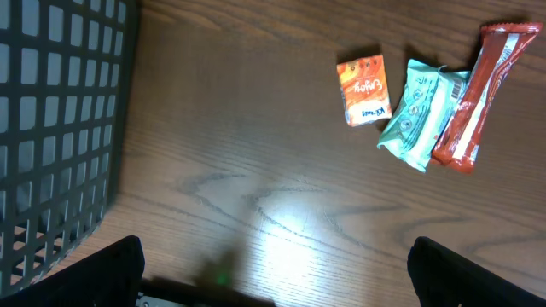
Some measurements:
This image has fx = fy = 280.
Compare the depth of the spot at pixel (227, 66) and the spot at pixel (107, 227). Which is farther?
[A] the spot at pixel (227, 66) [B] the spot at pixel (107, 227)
B
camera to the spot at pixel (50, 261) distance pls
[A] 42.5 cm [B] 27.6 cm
B
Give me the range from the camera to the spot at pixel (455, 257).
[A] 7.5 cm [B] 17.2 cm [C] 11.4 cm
A
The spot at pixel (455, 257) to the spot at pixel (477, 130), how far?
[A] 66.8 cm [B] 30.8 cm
B
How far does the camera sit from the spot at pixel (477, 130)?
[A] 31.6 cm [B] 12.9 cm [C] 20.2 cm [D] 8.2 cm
A
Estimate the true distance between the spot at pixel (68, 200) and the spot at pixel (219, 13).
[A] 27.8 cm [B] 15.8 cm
A
